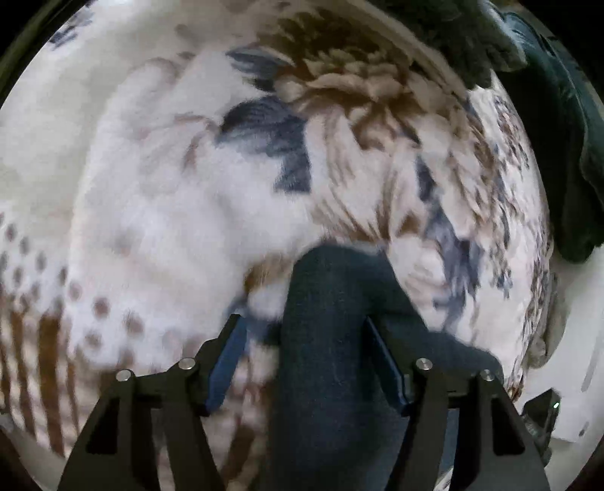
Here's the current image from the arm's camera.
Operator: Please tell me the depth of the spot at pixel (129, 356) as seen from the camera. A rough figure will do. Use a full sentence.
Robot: The camera sees the spot at pixel (129, 356) at a depth of 9 centimeters.
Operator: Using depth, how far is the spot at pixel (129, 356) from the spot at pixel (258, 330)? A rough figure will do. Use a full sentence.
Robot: The spot at pixel (129, 356) and the spot at pixel (258, 330) are 8 centimeters apart.
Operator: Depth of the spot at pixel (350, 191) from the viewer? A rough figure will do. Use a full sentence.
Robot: Along the camera's viewing axis, the spot at pixel (350, 191) is 14 centimeters out.
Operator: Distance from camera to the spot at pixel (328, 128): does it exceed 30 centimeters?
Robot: No
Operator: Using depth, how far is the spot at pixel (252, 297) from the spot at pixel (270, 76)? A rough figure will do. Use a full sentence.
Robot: The actual distance between the spot at pixel (252, 297) and the spot at pixel (270, 76) is close to 14 centimeters.
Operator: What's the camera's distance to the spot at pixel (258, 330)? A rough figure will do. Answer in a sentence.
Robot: The distance from the camera to the spot at pixel (258, 330) comes out to 12 centimeters.
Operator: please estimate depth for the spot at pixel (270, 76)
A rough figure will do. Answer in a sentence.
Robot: The distance from the camera to the spot at pixel (270, 76) comes out to 12 centimeters.
